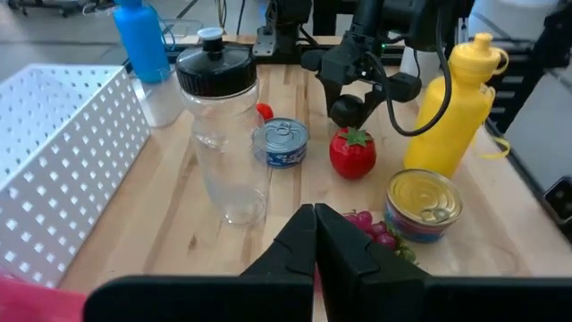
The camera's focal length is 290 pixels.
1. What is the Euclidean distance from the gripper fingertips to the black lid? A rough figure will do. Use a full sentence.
The straight-line distance between the gripper tips and the black lid is 0.17m.
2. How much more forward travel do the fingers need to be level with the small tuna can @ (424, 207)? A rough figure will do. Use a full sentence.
The forward distance from the fingertips along the gripper's pointing direction to the small tuna can @ (424, 207) is 0.20m.
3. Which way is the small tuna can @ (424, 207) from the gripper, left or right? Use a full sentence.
Measured against the claw, the small tuna can @ (424, 207) lies right.
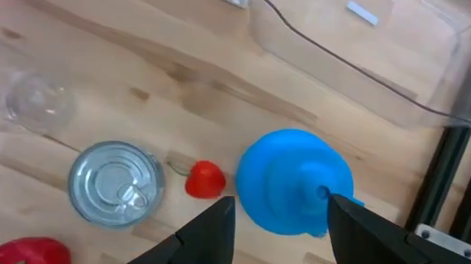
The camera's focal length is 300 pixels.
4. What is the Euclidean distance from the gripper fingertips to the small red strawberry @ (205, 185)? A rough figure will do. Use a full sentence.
The straight-line distance between the gripper tips and the small red strawberry @ (205, 185) is 0.20m.
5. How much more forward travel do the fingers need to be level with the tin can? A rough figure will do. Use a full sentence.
The forward distance from the fingertips along the gripper's pointing direction to the tin can is 0.17m.
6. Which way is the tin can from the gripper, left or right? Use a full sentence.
Measured against the claw, the tin can lies left.
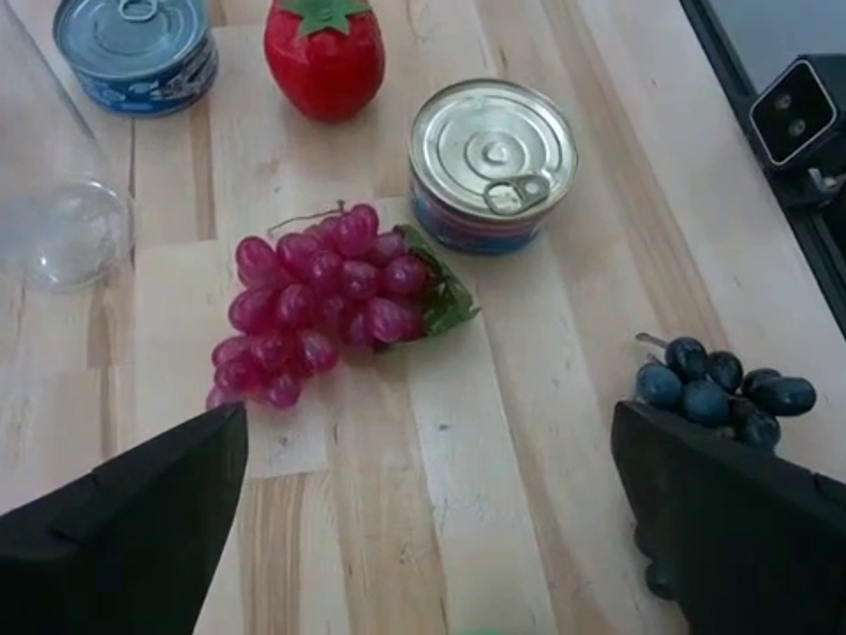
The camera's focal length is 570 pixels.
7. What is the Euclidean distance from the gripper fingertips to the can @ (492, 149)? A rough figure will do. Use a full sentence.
The straight-line distance between the gripper tips and the can @ (492, 149) is 0.21m.
